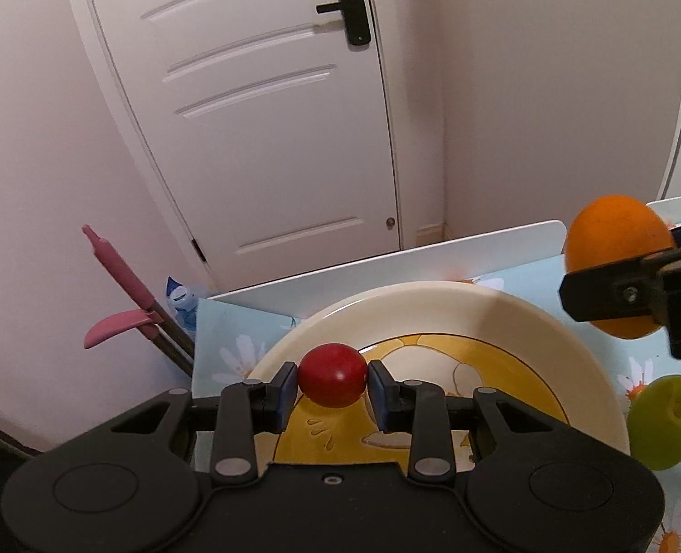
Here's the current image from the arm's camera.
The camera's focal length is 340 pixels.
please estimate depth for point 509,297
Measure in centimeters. approximately 17.9 cm
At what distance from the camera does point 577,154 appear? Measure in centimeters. approximately 47.2 cm
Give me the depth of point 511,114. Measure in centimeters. approximately 64.2 cm
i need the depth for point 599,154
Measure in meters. approximately 0.414 m
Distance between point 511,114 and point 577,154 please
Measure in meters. approximately 0.228 m
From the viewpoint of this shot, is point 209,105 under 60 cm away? no
